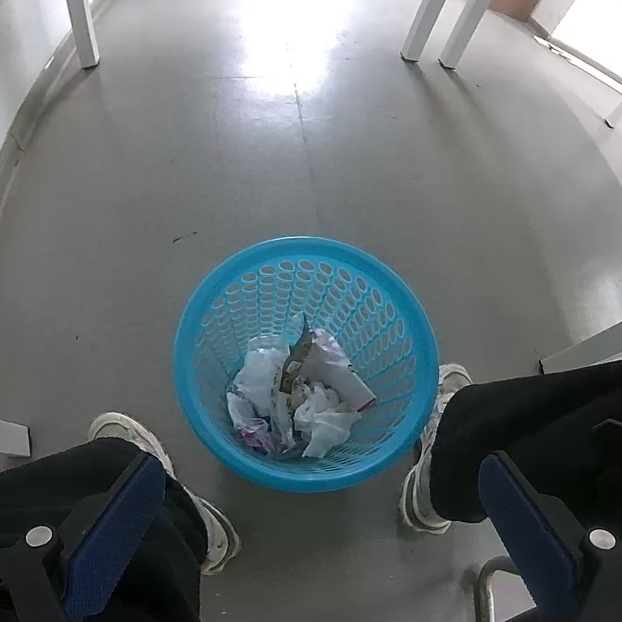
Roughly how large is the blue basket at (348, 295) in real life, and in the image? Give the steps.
Physical span: about 25.9 cm
Edges: (174, 364), (438, 364)
Span in pixels = 438 - 174 = 264 px
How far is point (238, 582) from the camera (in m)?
0.49
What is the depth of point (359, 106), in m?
0.84
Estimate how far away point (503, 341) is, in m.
0.70
